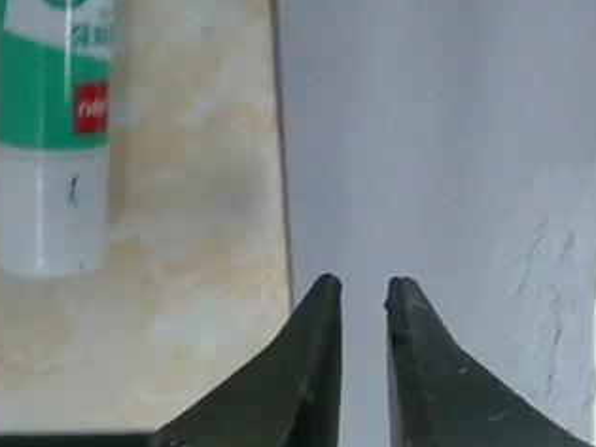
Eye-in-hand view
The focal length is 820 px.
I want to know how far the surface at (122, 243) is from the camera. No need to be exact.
0.17 m.
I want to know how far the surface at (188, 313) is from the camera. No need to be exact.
0.18 m.
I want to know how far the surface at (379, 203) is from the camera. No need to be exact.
0.19 m.
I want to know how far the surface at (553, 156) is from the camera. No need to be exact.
0.20 m.
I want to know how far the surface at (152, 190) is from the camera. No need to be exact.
0.17 m.
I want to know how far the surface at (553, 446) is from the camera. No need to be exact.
0.08 m.
